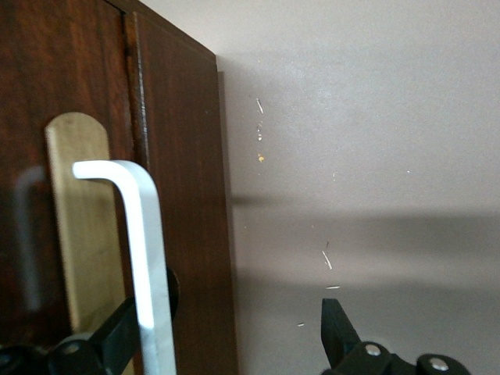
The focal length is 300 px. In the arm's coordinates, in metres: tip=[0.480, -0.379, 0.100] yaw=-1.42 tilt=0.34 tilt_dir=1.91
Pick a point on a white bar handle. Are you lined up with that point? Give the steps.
White bar handle: pixel (144, 258)
Spot straight below the gripper: (281, 243)
Error right in the picture ≈ -0.017 m
Error up in the picture ≈ 0.042 m (as if seen from straight overhead; perspective puts the point's pixel below the landing spot)
Picture right, in the arm's axes = (cos(yaw), sin(yaw)) = (cos(-1.42), sin(-1.42)) = (0.150, -0.989)
Picture up, in the arm's axes = (-sin(yaw), cos(yaw)) = (0.989, 0.150)
Move = error right · picture right + error up · picture up = -0.017 · (0.150, -0.989) + 0.042 · (0.989, 0.150) = (0.039, 0.023) m
New position = tip + move = (0.480, -0.379) + (0.039, 0.023) = (0.519, -0.356) m
Distance to move = √(0.039² + 0.023²) = 0.045 m
Lined up (within 0.02 m)? 0.045 ≥ 0.02, so no
